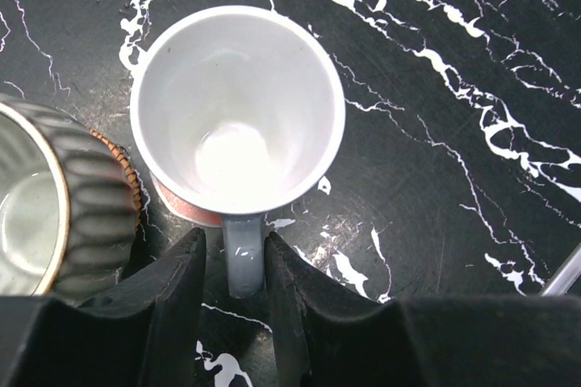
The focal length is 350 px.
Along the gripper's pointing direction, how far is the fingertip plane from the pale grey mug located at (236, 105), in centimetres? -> It's 4.3 cm.
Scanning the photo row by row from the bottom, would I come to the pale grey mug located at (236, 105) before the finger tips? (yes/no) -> No.
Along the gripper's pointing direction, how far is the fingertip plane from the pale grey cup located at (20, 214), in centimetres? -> It's 2.6 cm.
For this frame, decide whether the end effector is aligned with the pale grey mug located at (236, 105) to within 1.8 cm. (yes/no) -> No.
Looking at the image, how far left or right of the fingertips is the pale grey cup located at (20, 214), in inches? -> It's 4.4 in left.
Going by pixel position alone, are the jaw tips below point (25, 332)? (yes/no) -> No.
